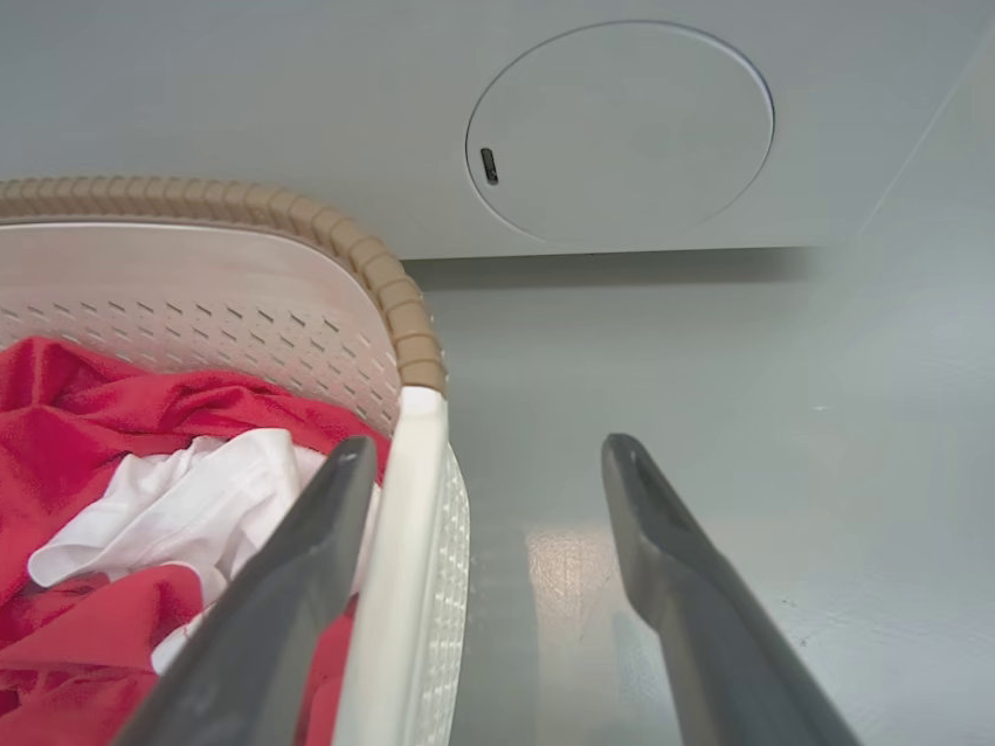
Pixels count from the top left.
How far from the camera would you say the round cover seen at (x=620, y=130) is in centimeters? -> around 21.2 cm
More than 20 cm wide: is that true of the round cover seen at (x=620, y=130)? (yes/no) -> no
